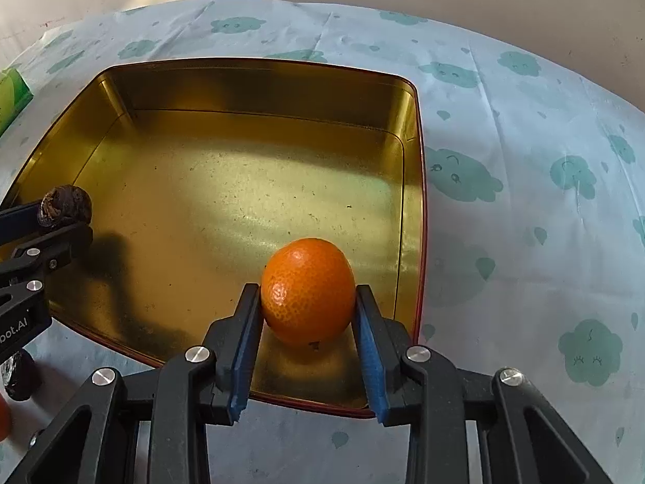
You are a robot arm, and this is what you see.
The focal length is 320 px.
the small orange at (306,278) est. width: 3 centimetres
